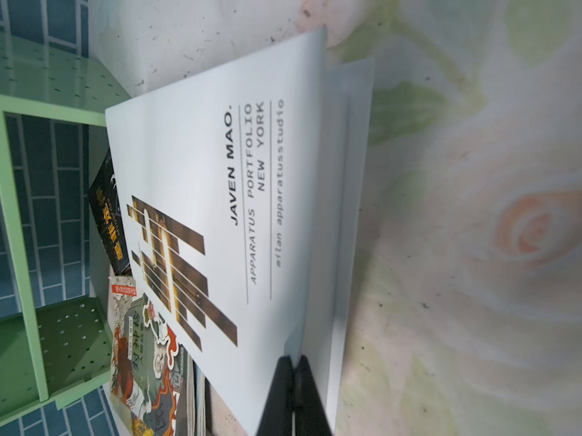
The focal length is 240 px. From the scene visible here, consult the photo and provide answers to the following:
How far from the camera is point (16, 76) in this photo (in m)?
0.249

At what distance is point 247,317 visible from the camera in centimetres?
10.9

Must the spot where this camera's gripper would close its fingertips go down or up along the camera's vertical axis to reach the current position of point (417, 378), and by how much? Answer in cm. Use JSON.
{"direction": "down", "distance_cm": 2.5}

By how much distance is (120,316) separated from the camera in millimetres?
379

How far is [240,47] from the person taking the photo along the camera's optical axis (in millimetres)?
182

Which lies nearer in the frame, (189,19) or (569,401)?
(569,401)

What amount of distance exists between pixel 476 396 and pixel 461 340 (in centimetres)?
2.5

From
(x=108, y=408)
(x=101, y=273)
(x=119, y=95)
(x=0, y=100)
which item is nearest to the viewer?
(x=0, y=100)

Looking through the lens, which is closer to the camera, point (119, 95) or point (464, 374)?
point (464, 374)

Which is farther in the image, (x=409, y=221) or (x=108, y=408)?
(x=108, y=408)

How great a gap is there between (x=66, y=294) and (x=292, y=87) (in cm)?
89.8

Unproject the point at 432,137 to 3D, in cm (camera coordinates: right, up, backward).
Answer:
(6.3, 3.3, -11.1)

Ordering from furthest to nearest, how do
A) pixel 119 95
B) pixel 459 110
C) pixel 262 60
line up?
pixel 119 95 > pixel 459 110 > pixel 262 60

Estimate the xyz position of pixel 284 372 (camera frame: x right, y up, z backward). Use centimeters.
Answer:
(-0.2, -4.9, -8.1)

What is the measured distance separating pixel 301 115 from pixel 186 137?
77 mm

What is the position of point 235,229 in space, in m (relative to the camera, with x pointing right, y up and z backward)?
(-0.024, -0.005, -0.105)

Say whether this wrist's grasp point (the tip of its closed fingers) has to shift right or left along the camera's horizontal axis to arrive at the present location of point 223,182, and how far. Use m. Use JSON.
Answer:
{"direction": "left", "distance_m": 0.027}

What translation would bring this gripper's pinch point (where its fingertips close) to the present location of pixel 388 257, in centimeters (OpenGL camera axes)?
(5.3, 3.5, -3.6)

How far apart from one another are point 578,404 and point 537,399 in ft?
0.037

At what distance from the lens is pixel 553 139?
0.286 ft

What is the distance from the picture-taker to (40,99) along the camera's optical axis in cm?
22.9

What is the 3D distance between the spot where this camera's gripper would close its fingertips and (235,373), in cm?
5.3

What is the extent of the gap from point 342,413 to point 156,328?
0.788 feet

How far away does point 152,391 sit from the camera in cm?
30.0

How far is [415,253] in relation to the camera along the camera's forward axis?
12.0 cm

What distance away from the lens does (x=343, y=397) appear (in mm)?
157

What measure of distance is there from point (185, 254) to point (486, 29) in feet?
0.575
